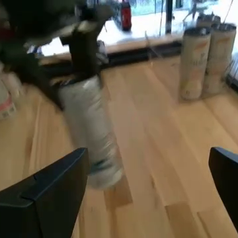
From the fingertips, how far forward (along the gripper axis) is the held can at (92,135)?
a) 6 inches b) 9 inches
a) 6 inches
Is the held can at (92,135) sitting left or right of the fingertips?
a) right b) left
b) left
